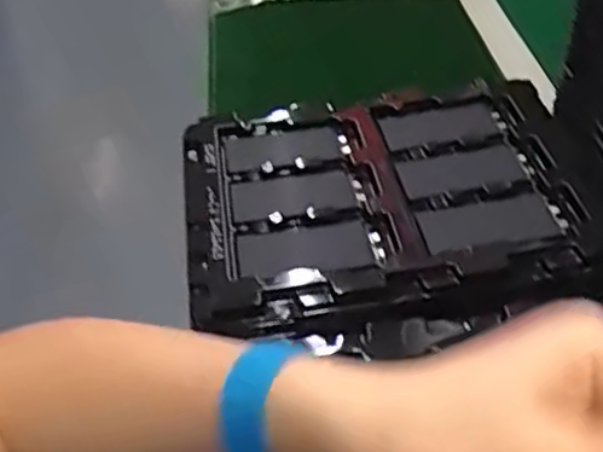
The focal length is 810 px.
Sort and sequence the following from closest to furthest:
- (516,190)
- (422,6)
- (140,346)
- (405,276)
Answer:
(140,346), (405,276), (516,190), (422,6)

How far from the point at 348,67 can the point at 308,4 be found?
0.353ft

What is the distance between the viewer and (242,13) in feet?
3.348

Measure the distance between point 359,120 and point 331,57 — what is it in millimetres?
466

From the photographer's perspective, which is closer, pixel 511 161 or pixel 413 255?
pixel 413 255

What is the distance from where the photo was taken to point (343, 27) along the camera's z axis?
1.035 meters

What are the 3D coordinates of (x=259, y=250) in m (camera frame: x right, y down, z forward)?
(-0.027, 0.016, 0.524)

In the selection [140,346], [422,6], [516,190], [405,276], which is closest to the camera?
[140,346]

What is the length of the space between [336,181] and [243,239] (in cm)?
8.2

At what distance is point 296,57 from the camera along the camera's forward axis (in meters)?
1.061

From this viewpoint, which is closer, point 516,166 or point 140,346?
point 140,346

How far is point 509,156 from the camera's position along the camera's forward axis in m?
0.573

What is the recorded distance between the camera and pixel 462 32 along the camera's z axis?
1006 millimetres

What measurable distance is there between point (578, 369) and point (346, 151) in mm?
362

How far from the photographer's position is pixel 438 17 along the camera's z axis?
39.67 inches

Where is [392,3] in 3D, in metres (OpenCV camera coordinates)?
(0.114, -0.279, 1.015)

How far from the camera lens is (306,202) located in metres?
0.553

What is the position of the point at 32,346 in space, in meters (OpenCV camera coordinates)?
(-0.123, 0.055, 0.369)

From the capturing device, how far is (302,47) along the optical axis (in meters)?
1.049

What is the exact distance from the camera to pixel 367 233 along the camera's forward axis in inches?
20.70

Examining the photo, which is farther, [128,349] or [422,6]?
[422,6]
